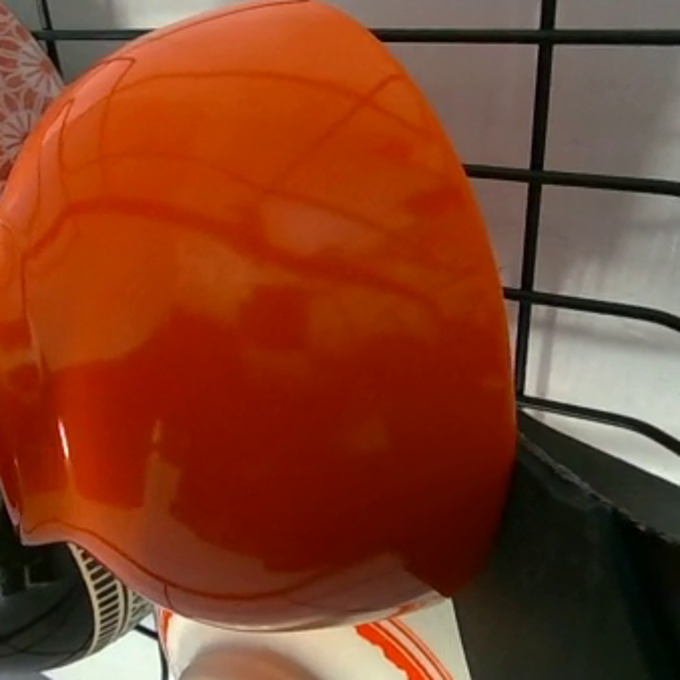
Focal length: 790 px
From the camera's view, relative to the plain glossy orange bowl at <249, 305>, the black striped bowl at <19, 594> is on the left.
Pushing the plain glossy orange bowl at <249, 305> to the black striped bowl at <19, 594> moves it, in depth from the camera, farther
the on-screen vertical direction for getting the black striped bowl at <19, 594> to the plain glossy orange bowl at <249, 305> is up
